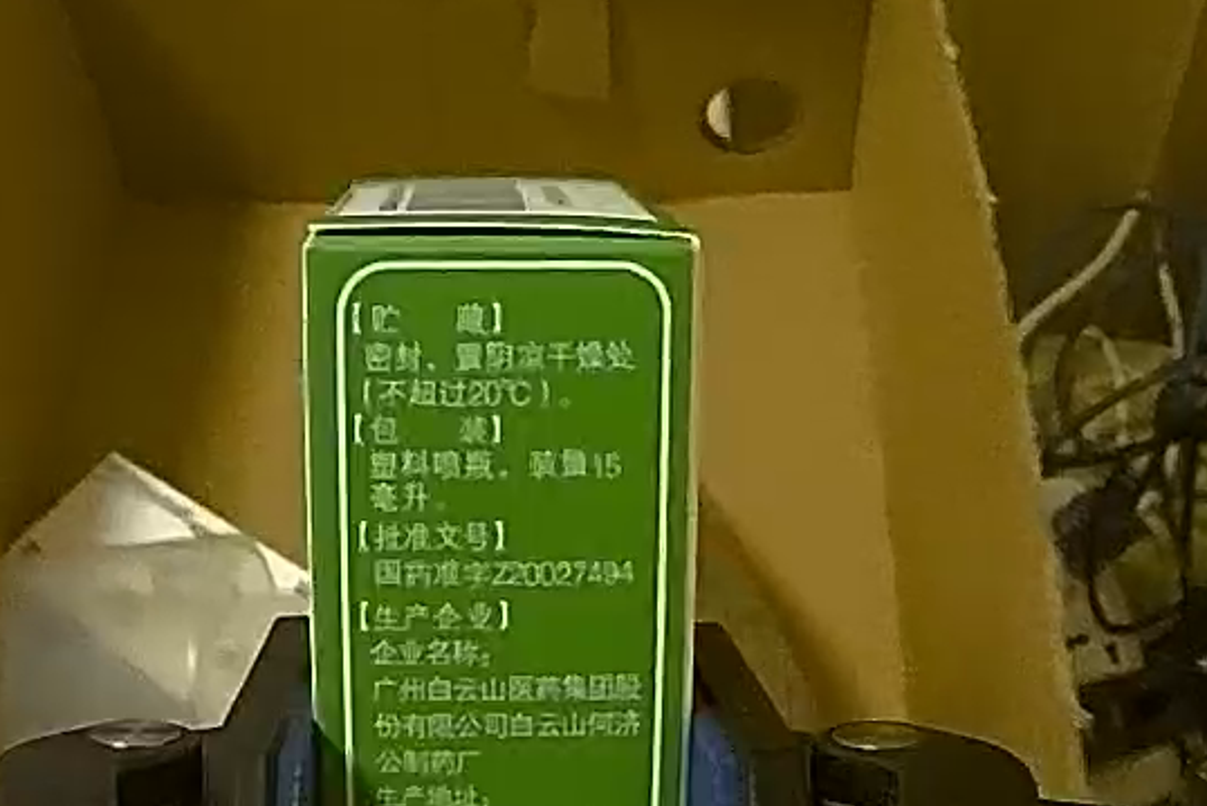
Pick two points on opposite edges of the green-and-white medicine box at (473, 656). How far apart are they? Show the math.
Real size ≈ 2.7 cm
Endpoints: (315, 656), (694, 656)
Apparent size = 694 - 315 = 379 px
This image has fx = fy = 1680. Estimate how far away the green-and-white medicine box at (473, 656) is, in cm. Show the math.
Depth = focal length * real size / apparent size = 1680 * 2.7 / 379 = 12.0 cm
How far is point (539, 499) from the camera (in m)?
0.114
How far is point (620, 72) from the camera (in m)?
0.431
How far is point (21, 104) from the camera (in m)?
0.394
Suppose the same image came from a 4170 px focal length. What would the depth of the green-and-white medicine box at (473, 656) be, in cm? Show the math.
Depth = focal length * real size / apparent size = 4170 * 2.7 / 379 = 29.7 cm
